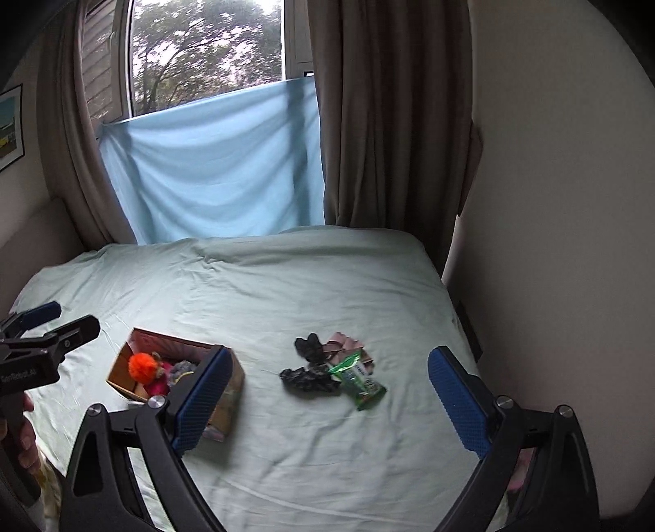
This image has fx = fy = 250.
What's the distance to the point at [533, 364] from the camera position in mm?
Maybe 435 millimeters.
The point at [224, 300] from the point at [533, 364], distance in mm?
My estimate is 858 millimeters.
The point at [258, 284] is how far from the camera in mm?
It's about 732 millimeters away.
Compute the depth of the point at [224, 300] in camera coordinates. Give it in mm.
About 688 millimeters.
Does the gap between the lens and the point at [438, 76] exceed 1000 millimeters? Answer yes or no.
no
